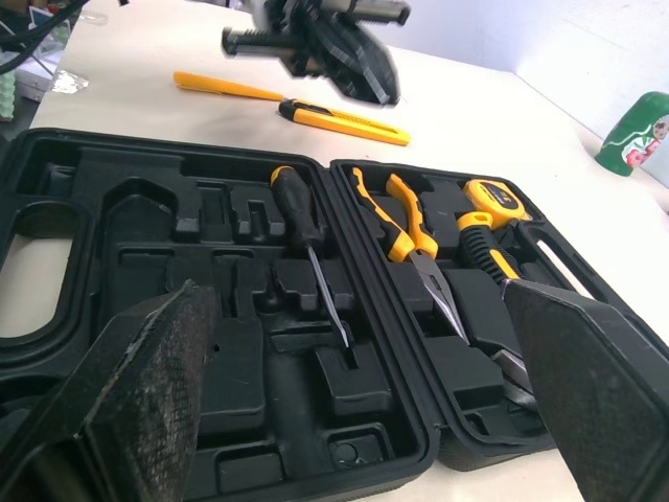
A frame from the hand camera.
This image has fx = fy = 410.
From the camera's viewpoint, the closer of the surface at [425, 157] and the surface at [285, 264] is the surface at [285, 264].
The additional distance from the camera to the surface at [307, 185], beyond the surface at [124, 297], is 92 millimetres.
For the surface at [255, 356] versus the surface at [445, 280], the deeper object is the surface at [445, 280].
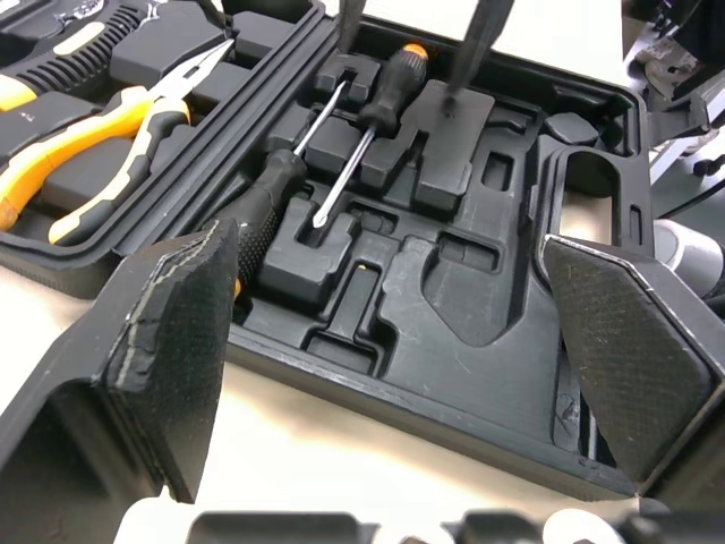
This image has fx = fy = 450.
From the camera's viewpoint, the closer of the surface at [344, 390] and the surface at [7, 264] is the surface at [344, 390].
The additional distance from the camera to the surface at [35, 76], beyond the surface at [307, 441], is 49 millimetres.
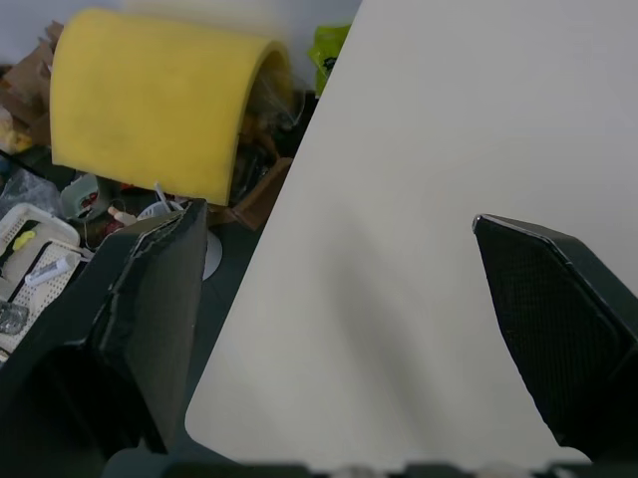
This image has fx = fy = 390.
From the camera's viewpoint, the closer of the surface at [306, 143] and the surface at [254, 401] is the surface at [254, 401].
The additional distance from the camera to the surface at [202, 41], beyond the surface at [399, 271], is 651 millimetres.
